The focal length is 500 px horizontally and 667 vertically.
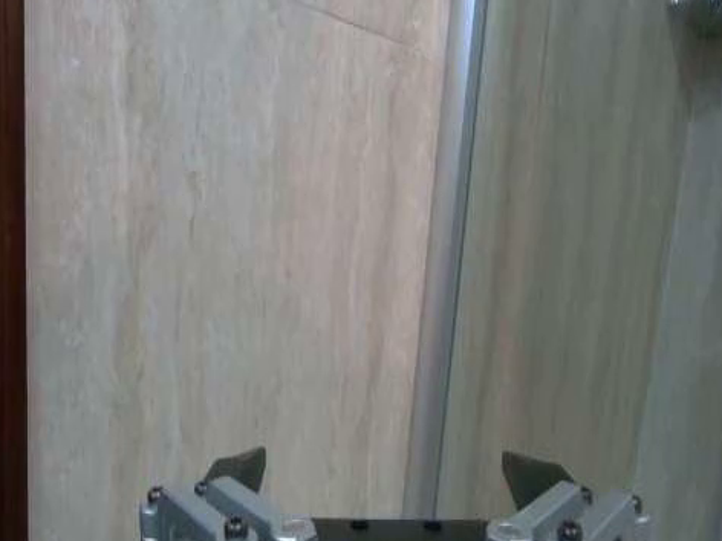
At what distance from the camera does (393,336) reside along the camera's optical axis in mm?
711

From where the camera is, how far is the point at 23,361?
44.3cm

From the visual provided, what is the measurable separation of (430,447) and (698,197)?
0.411 m

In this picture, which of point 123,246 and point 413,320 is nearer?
point 123,246

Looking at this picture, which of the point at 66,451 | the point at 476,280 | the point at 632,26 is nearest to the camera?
the point at 66,451

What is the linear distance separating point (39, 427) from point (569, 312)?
57.2 centimetres

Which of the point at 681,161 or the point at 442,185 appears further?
the point at 442,185

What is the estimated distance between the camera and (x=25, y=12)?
17.06 inches

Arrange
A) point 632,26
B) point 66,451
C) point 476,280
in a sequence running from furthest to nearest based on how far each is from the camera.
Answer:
point 476,280 > point 632,26 > point 66,451

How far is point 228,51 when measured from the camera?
536 mm

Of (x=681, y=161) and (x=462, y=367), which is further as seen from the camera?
(x=462, y=367)

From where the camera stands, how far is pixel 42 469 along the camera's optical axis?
1.543ft

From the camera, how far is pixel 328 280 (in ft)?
2.090

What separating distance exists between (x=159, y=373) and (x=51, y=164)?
18.3 centimetres

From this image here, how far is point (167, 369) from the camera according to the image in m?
0.530

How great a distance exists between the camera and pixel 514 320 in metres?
0.649

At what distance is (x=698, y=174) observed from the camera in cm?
50.1

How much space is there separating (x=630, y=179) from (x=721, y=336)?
15.1 centimetres

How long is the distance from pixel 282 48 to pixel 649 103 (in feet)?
1.314

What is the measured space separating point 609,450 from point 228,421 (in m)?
0.432

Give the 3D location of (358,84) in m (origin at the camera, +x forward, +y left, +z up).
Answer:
(0.636, 0.003, 0.174)

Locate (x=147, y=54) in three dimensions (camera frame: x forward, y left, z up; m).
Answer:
(0.491, 0.207, 0.157)

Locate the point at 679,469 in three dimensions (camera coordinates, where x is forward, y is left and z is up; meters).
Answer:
(0.499, -0.323, -0.152)
